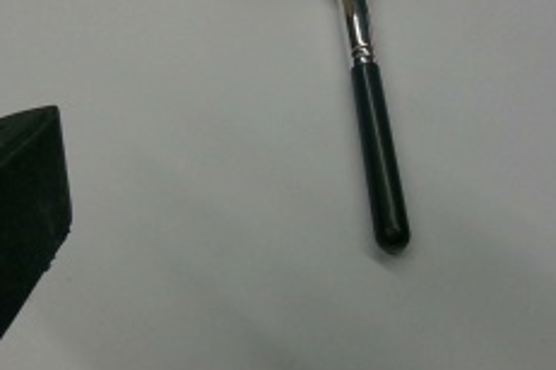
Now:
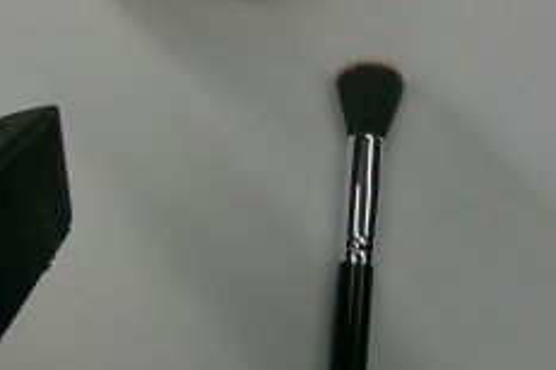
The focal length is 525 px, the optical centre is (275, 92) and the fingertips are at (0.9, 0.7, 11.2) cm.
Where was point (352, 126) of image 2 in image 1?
out of view
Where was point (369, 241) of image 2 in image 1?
[370, 51]
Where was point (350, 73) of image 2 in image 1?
out of view
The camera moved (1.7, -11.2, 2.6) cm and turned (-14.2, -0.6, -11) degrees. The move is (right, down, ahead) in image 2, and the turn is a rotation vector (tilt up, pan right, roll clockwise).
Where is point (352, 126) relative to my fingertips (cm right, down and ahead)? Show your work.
In image 1: out of view, so can't triangulate
Depth ≈ 19.7 cm
Right of the camera = (x - centre x) · depth / focal length = (352 - 275) · 19.7 / 525 = 2.9 cm
Down from the camera = (y - centre y) · depth / focal length = (126 - 92) · 19.7 / 525 = 1.3 cm
From the fingertips = (right, down, depth) - fingertips = (2.9, 1.3, 19.7) - (0.9, 0.7, 11.2) = (2.0, 0.6, 8.5) cm
If I closed now, would that point be between the fingertips? no
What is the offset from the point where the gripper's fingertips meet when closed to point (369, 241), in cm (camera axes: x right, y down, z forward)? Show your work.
In image 1: (370, 51)
Lens distortion: small
Corrected for the turn = (370, 51) rotated by (14.2, 0.6, 11) degrees = (400, -64)
Parallax in y = -64 - 241 = -305 px
Pixels from centre = -64 - 92 = -156 px
Depth = (focal length · move down - pixels from centre · move ahead) / parallax = (525 · (-11.2) - (-156) · 2.6) / (-305) = (-5880 - (-405.6)) / (-305) = -5474.4 / (-305) = 17.9 cm
Right of the camera = (x - centre x) · depth / focal length = (369 - 275) · 17.9 / 525 = 3.2 cm
Down from the camera = (y - centre y) · depth / focal length = (241 - 92) · 17.9 / 525 = 5.1 cm
From the fingertips = (right, down, depth) - fingertips = (3.2, 5.1, 17.9) - (0.9, 0.7, 11.2) = (2.3, 4.4, 6.7) cm
If I closed now, would that point be between the fingertips? no
